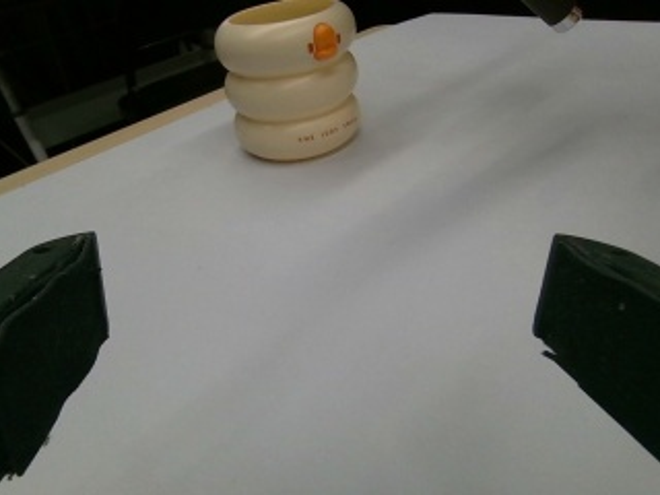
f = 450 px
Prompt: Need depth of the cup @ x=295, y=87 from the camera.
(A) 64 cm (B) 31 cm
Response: B

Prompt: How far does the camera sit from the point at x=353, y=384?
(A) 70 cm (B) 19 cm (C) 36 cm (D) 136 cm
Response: B

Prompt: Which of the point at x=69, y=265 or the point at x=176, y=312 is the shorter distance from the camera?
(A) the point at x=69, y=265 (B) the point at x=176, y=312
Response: A

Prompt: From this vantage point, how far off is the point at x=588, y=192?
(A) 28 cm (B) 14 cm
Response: A

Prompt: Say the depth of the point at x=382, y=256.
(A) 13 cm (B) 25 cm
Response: B

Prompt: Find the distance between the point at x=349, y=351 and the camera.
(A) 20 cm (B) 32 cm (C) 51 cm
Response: A

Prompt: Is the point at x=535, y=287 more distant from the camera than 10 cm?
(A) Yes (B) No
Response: A

